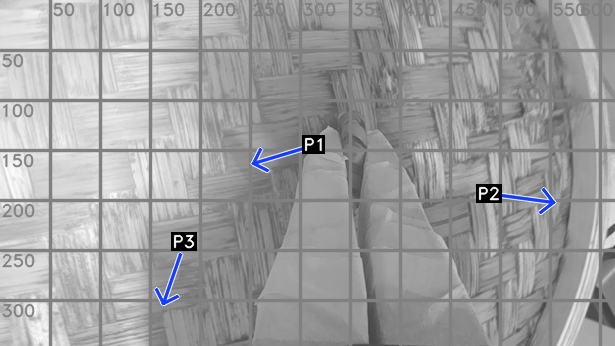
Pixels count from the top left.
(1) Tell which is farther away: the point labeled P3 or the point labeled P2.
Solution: the point labeled P2
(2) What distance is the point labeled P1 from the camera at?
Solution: 127 mm
